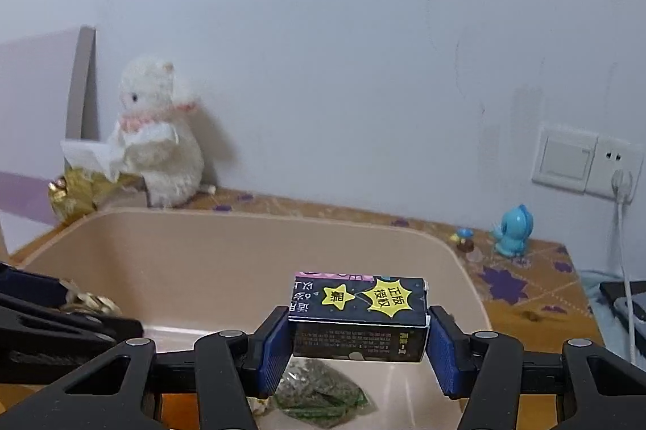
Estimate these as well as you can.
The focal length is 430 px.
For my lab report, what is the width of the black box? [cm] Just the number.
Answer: 2.8
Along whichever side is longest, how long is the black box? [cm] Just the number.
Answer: 4.4
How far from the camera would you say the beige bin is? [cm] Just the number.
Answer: 33.6
